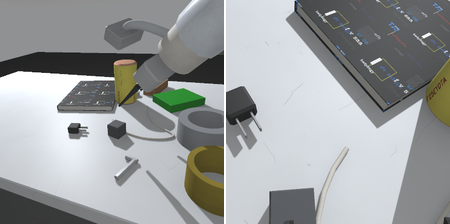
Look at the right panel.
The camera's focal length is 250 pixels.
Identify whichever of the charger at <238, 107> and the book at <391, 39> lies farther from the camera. the book
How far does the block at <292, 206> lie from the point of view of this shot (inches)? 6.5 in
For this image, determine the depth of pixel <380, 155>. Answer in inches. 8.9 in
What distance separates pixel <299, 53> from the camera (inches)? 10.6 in
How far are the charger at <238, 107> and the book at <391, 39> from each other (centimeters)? 17.7 cm
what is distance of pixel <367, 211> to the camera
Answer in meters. 0.199 m
